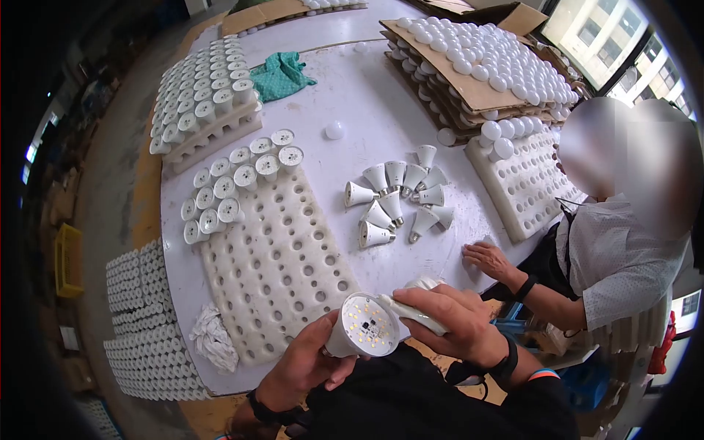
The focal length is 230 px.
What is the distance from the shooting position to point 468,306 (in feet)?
0.561

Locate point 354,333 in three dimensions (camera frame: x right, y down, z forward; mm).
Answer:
(-9, 99, 178)

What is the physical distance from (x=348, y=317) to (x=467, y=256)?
1.606 feet

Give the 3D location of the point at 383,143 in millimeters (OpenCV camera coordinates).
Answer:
(61, -244, 694)

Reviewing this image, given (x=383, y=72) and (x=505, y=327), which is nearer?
(x=383, y=72)

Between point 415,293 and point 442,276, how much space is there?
0.444 m

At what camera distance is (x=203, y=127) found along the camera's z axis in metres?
0.515

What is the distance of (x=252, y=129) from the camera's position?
659mm

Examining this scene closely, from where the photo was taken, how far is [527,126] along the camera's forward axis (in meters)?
0.593

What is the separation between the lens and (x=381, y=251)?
586 millimetres

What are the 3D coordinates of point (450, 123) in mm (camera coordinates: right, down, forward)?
(289, -325, 673)

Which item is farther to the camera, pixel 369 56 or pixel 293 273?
pixel 369 56

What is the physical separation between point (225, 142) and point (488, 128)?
2.873 feet

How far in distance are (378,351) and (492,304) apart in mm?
1489

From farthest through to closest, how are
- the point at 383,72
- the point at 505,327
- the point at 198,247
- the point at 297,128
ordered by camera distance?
the point at 505,327 → the point at 383,72 → the point at 297,128 → the point at 198,247

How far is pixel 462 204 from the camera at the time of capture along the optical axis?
65.4cm

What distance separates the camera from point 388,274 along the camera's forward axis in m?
0.570

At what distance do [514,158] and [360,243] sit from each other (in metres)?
0.608

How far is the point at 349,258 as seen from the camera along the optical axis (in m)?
0.576

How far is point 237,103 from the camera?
1.776ft

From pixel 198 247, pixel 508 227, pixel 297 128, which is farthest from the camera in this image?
pixel 297 128

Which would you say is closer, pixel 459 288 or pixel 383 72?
pixel 459 288

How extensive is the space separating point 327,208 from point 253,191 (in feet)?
0.712
